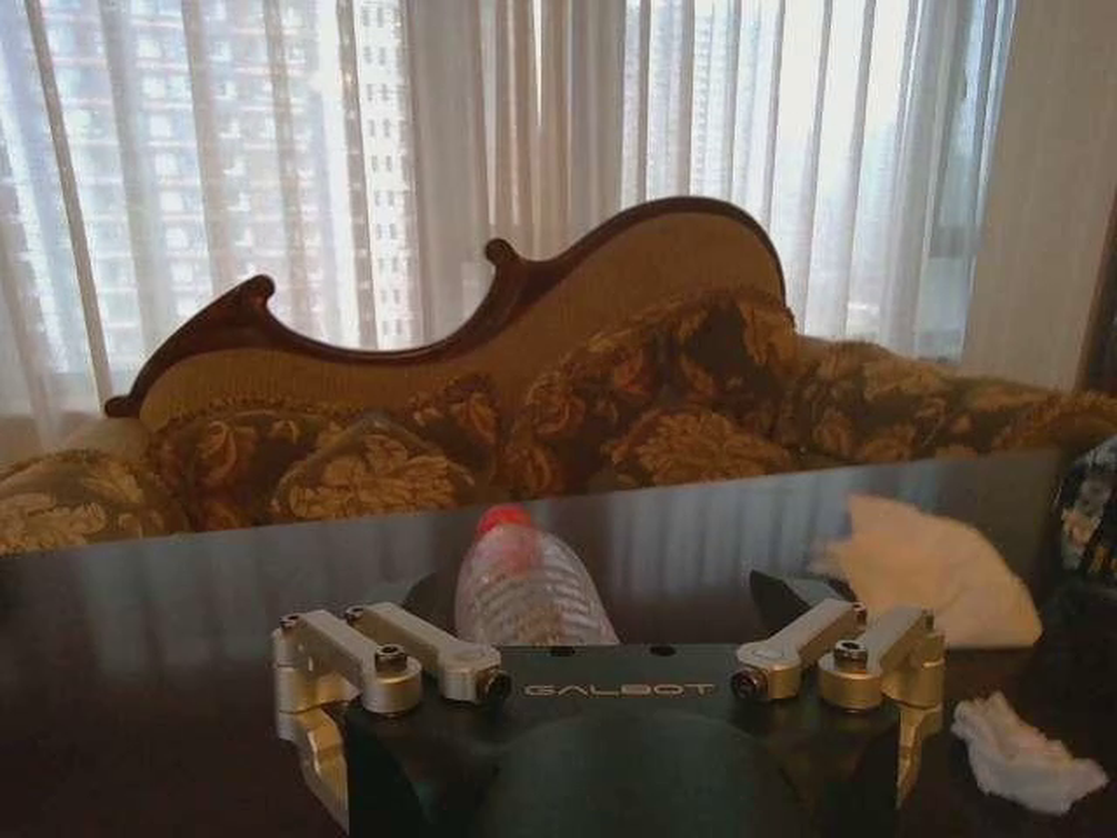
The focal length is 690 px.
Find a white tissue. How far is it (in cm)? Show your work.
Pixel: (1021, 767)
Opposite edges: (996, 793), (1039, 734)
Size in the image = √((1039 - 996)² + (793 - 734)²) = 73 px
Actual size ≈ 2.6 cm
Depth = focal length × actual size / size in the image = 690 × 2.6 / 73 = 24.6 cm
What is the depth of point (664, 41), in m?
2.197
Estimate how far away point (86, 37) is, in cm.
176.8
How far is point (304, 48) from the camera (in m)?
1.911
